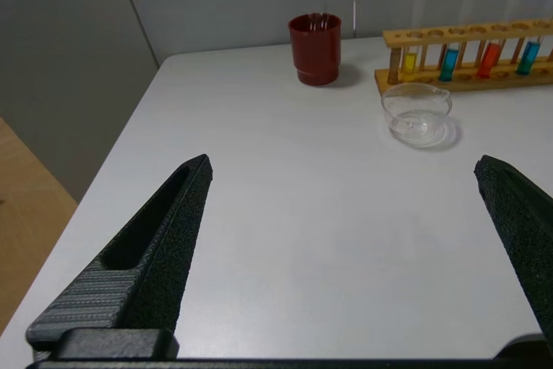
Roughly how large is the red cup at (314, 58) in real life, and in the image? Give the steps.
Physical size ≈ 11.4 cm
Opposite edges: (314, 13), (314, 85)
Size in pixels = 85 - 13 = 72 px
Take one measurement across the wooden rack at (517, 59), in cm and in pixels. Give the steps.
Physical size ≈ 9.4 cm
Opposite edges: (515, 21), (520, 86)
Size in pixels = sqrt((520 - 515)^2 + (86 - 21)^2) = 65 px
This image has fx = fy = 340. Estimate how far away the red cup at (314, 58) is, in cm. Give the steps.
Depth = focal length * physical size / size in pixels = 340 * 11.4 / 72 = 53.8 cm
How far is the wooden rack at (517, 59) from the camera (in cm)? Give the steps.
Depth = focal length * physical size / size in pixels = 340 * 9.4 / 65 = 49.2 cm
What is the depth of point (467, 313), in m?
0.279
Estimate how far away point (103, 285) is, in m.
0.071
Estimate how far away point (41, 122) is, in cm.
80.7
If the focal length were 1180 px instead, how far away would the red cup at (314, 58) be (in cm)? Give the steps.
Depth = focal length * physical size / size in pixels = 1180 * 11.4 / 72 = 186.8 cm
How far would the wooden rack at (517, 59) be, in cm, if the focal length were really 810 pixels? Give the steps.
Depth = focal length * physical size / size in pixels = 810 * 9.4 / 65 = 117.1 cm
